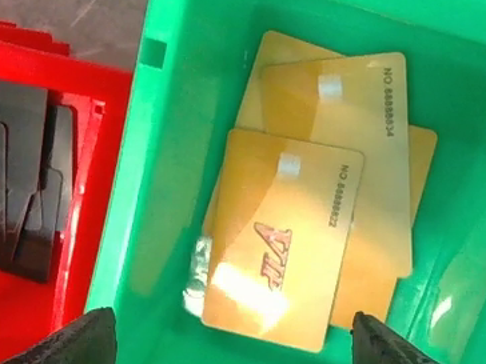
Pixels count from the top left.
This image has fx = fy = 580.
[request] Please tell me how long the thin card at 291,179 is. Use mm.
[reply] Approximately 84 mm.
[request] Ignore everything else; how wide is the thin card at 291,179 in mm?
[reply] Approximately 53 mm.
[request] How far off is the thin card at 291,179 from whoever took this picture in mm?
[reply] Approximately 227 mm.
